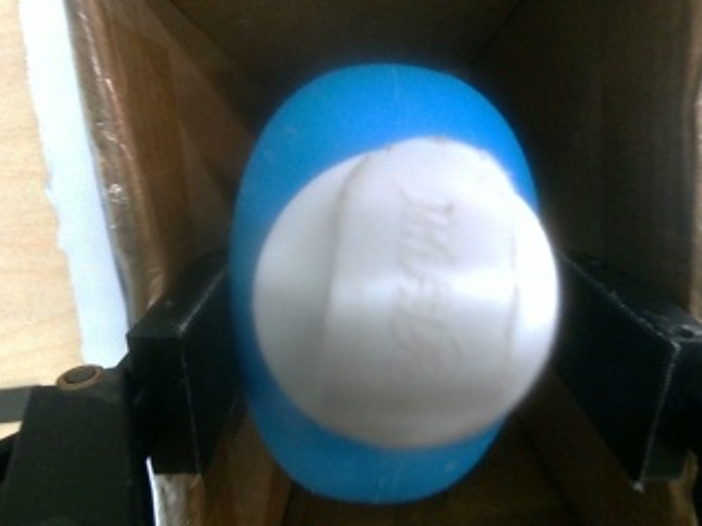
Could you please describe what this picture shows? A blue bottle with a white cap is seen from above inside a brown cardboard box, with the dark jaws of a gripper on either side.
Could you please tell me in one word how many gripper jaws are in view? Two
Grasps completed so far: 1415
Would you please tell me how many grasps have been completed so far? 1415 grasps
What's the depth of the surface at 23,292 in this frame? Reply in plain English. The surface at 23,292 sits about 10.6 inches away.
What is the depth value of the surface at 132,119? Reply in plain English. 3.3 inches from the camera.
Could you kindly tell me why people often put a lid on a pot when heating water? A lid keeps the heat in, so the water boils sooner.
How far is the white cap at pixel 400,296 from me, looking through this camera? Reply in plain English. It's 2.7 inches away.
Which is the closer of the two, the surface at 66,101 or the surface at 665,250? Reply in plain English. That's the surface at 665,250.
